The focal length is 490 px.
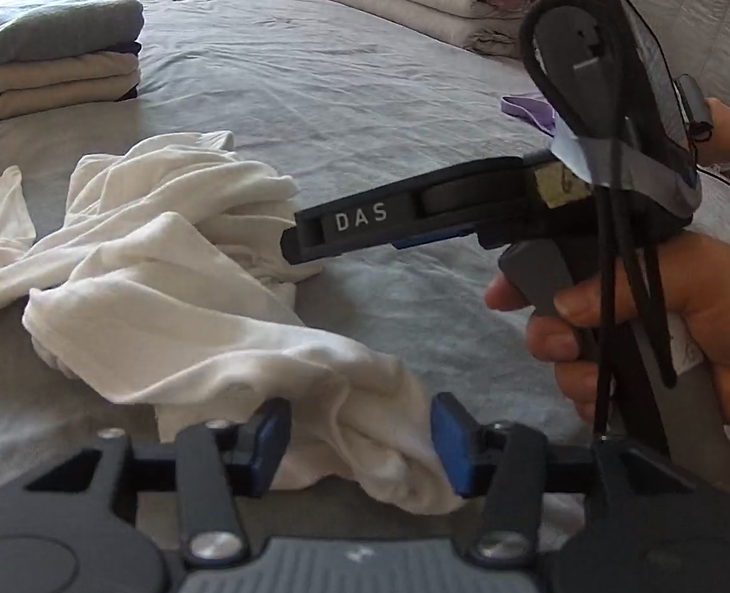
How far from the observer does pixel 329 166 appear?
1.302 feet

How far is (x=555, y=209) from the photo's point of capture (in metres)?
0.154

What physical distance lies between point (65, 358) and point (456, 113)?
1.925ft

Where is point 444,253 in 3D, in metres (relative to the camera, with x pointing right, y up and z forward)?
(0.054, 0.029, 0.331)

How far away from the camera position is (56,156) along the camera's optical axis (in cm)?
31.9

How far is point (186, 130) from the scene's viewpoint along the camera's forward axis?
40.3 centimetres

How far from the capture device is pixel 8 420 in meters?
0.158

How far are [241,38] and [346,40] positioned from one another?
23.3 centimetres

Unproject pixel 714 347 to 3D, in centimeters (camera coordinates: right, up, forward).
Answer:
(12.2, -1.8, 13.9)

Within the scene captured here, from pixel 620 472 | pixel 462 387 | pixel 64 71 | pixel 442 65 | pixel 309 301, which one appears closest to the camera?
pixel 620 472

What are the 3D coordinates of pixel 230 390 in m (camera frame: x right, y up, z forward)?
(-0.041, -0.028, 0.143)

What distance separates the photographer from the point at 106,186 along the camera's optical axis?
234mm

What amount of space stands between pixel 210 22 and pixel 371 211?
0.859 metres

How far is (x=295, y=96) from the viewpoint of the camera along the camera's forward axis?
0.522 m

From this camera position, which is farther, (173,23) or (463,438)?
(173,23)

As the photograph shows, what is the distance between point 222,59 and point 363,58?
28.0 centimetres

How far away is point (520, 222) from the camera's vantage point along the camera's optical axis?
6.81 inches

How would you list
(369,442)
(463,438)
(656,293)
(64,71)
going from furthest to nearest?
(64,71), (369,442), (656,293), (463,438)

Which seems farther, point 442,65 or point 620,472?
point 442,65

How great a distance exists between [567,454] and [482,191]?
9.1 cm

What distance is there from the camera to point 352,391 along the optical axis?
0.155 meters

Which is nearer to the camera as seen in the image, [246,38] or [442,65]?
[246,38]

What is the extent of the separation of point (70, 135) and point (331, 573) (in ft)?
1.372
